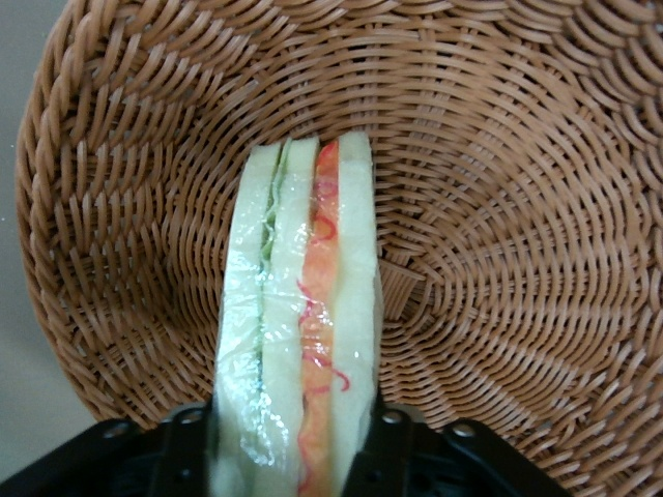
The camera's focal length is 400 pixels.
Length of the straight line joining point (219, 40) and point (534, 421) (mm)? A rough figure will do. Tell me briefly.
Going straight from point (219, 40) to point (534, 421) covers 225 millimetres.

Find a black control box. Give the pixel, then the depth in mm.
This photo doesn't show any black control box.

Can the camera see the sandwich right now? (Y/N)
Y

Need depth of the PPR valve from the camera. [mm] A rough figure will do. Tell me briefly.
No PPR valve in view, so I can't say.

